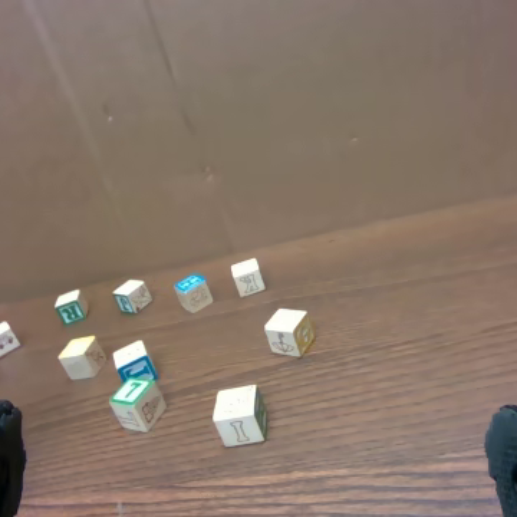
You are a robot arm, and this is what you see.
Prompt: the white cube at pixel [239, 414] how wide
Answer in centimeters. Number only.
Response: 3.6

